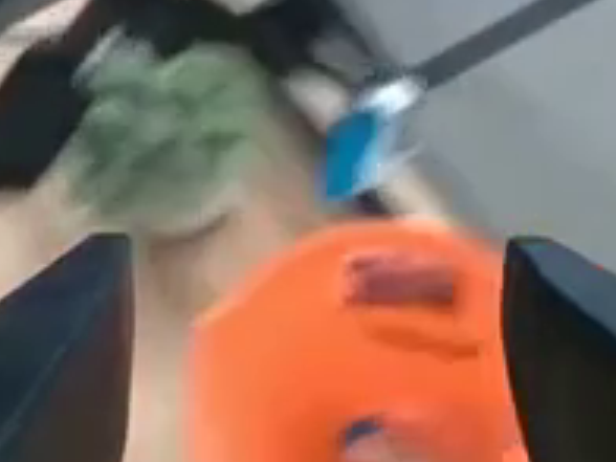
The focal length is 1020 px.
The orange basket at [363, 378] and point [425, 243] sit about 10.9 cm from each other.
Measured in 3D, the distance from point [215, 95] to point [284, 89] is 14.7 cm.
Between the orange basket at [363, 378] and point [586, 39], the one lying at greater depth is point [586, 39].
